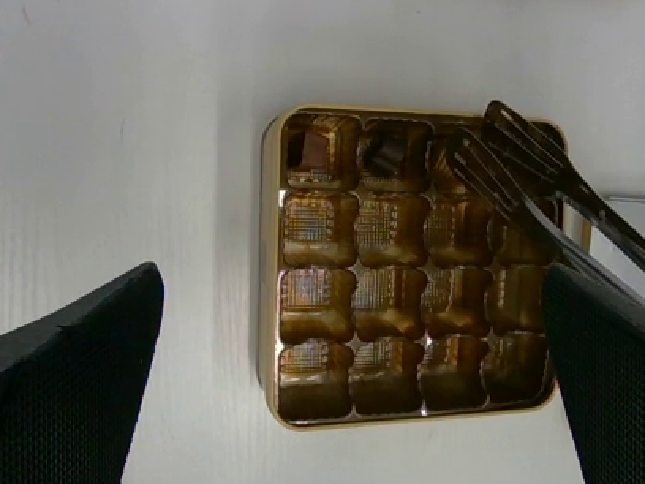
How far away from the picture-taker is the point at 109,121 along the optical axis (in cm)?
36.4

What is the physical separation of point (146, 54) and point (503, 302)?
0.884 feet

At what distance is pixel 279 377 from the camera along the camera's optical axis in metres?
0.347

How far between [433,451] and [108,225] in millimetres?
259

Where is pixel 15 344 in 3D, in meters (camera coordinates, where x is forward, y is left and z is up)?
(0.101, 0.048, -0.016)

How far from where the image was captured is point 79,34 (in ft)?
1.167

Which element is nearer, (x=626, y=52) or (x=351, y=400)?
(x=351, y=400)

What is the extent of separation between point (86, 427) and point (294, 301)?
26.7cm

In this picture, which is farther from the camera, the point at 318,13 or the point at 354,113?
the point at 318,13

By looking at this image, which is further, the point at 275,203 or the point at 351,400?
the point at 351,400

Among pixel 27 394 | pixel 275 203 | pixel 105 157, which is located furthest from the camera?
pixel 105 157

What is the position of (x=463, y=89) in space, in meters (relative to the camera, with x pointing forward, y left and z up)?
(0.409, -0.096, 0.103)

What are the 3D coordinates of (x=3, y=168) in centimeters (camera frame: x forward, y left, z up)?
(35.4, 17.7, 4.1)

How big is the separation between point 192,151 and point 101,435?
10.77 inches

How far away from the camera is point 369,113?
34.3 centimetres

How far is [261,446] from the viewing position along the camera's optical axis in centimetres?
40.2

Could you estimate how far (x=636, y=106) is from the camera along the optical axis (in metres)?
0.439

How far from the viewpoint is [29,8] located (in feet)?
1.144

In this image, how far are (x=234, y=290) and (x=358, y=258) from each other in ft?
0.257

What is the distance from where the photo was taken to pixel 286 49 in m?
0.382

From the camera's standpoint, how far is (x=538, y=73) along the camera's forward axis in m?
0.420

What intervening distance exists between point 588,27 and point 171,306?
34.4cm

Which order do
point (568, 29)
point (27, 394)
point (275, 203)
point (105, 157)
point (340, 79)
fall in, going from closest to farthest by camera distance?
point (27, 394)
point (275, 203)
point (105, 157)
point (340, 79)
point (568, 29)
